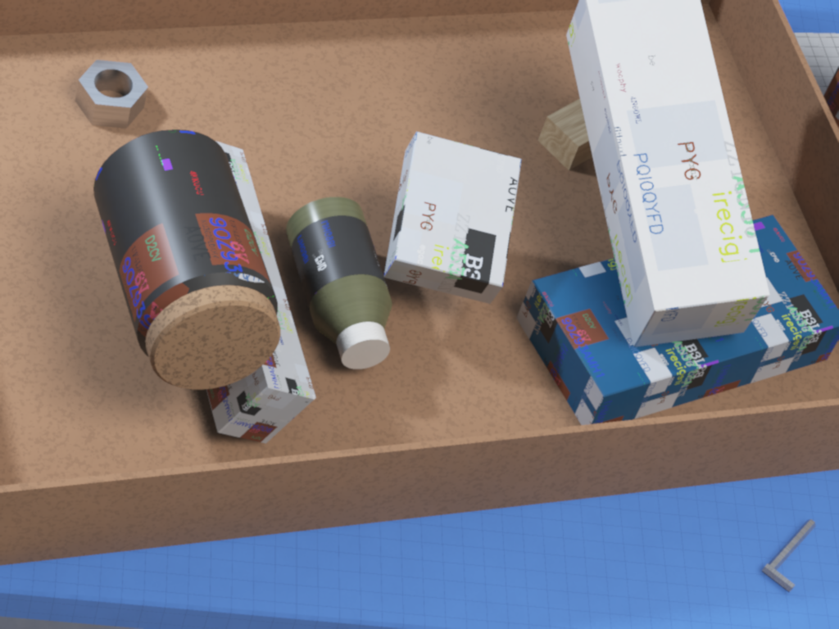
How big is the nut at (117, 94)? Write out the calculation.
Actual span ≈ 4.4 cm
Edge pixels: (77, 90), (145, 97)
Span in pixels = sqrt((145 - 77)^2 + (97 - 90)^2) = 68 px
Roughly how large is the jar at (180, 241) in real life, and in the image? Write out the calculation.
Actual span ≈ 15.3 cm
Edge pixels: (145, 134), (228, 383)
Span in pixels = sqrt((228 - 145)^2 + (383 - 134)^2) = 262 px
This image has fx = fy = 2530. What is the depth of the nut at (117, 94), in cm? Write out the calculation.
Distance from the camera = focal length * actual span / span in pixels = 2530 * 4.4 / 68 = 163.7 cm
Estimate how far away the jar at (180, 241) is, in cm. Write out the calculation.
Distance from the camera = focal length * actual span / span in pixels = 2530 * 15.3 / 262 = 147.7 cm
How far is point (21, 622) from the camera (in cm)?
235.7
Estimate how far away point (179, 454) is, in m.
1.475
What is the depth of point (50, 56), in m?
1.643
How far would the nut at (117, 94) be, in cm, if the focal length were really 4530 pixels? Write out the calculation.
Distance from the camera = focal length * actual span / span in pixels = 4530 * 4.4 / 68 = 293.1 cm
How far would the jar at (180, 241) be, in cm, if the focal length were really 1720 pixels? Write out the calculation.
Distance from the camera = focal length * actual span / span in pixels = 1720 * 15.3 / 262 = 100.4 cm
